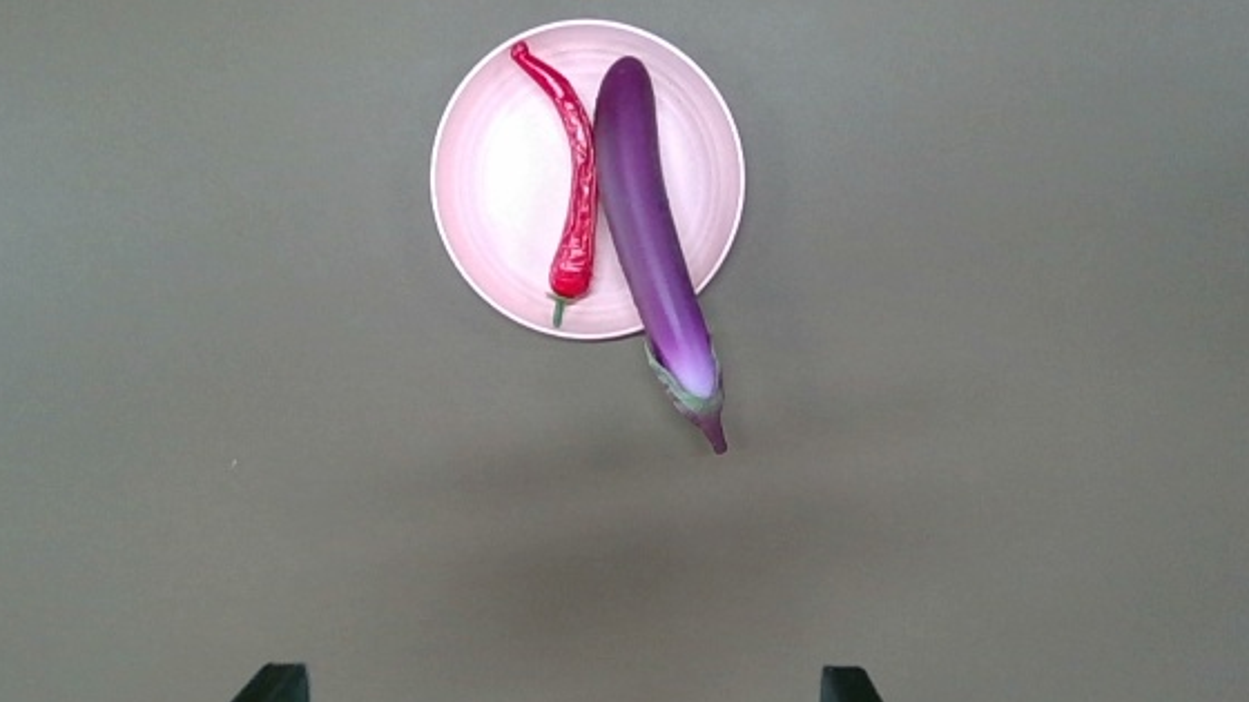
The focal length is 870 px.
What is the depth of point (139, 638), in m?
0.613
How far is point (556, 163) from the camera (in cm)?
55.6
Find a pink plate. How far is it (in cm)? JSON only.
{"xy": [498, 150], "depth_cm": 55.4}
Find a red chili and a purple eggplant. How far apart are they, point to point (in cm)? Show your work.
Red chili: at (574, 261), depth ≈ 55.2 cm
Purple eggplant: at (627, 139), depth ≈ 51.0 cm
Difference in the image plane ≈ 7.6 cm
Depth difference = 55.2 − 51.0 = 4.2 cm
Total distance = √(difference in the image plane² + depth difference²) = √(7.6² + 4.2²) = 8.7 cm
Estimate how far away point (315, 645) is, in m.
0.612
